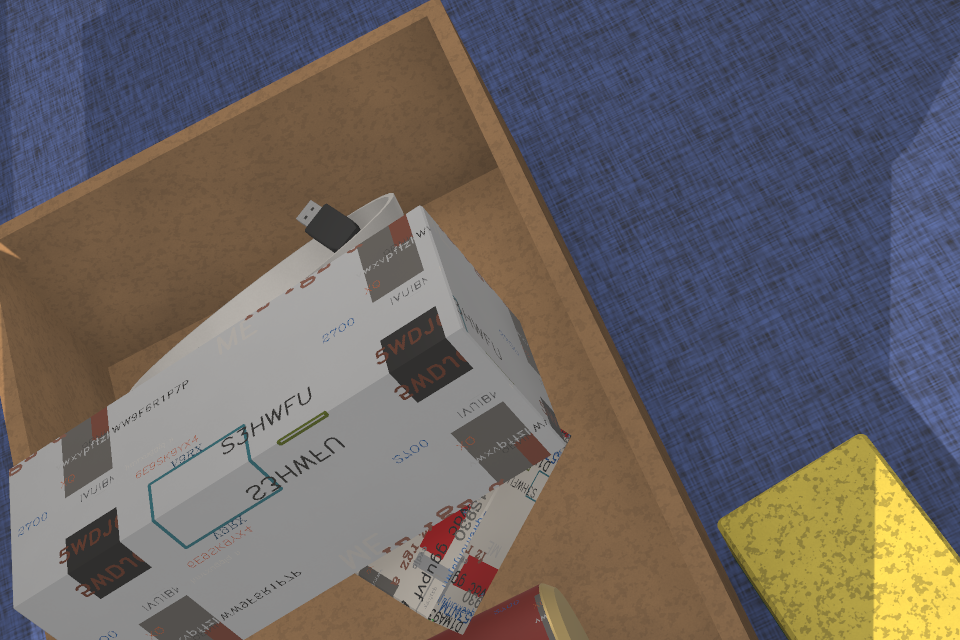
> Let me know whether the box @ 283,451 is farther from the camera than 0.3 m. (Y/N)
Y
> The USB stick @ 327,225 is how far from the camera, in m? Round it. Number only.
0.88
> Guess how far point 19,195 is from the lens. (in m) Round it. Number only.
1.08
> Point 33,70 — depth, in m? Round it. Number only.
1.14
